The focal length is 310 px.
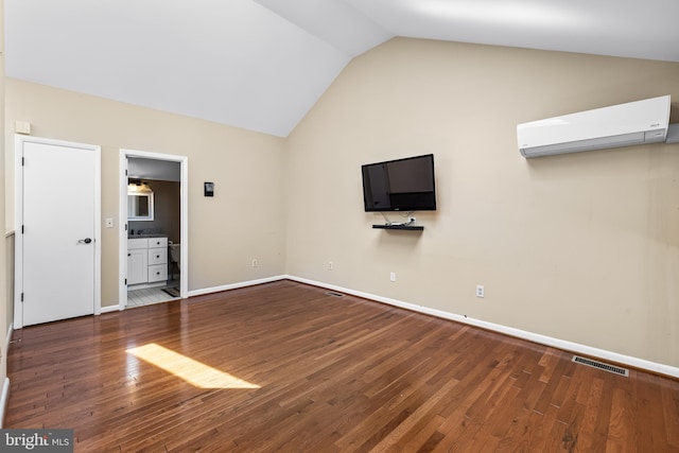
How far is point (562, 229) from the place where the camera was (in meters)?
3.02

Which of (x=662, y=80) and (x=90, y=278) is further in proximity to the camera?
(x=90, y=278)

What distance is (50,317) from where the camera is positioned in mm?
3672

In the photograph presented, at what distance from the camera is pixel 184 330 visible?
350cm

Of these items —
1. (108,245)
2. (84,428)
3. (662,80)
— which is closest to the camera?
(84,428)

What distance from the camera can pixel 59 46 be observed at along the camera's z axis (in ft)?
10.9

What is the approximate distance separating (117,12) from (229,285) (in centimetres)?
392

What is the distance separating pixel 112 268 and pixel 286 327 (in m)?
2.53

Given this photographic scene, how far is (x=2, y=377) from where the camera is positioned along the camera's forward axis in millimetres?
2121

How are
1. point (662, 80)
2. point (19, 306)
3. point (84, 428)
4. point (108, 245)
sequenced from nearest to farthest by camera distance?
point (84, 428), point (662, 80), point (19, 306), point (108, 245)

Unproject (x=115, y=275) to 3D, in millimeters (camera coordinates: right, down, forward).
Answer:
(-3002, 653, 4148)

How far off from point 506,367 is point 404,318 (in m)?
1.39

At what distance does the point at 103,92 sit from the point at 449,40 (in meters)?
4.37

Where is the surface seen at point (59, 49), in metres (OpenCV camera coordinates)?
(-3.03, -1.92, 3.36)

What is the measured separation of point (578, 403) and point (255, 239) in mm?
4893

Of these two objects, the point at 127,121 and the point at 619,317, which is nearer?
the point at 619,317

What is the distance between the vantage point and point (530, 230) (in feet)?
10.5

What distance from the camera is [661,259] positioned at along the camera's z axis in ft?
8.46

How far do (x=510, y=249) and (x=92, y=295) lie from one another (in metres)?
5.09

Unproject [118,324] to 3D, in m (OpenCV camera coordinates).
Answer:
(-2.62, 1.16, 3.68)

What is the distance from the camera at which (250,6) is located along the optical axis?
144 inches

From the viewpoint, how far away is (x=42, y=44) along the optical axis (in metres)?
3.26

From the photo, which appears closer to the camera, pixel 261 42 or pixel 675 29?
pixel 675 29
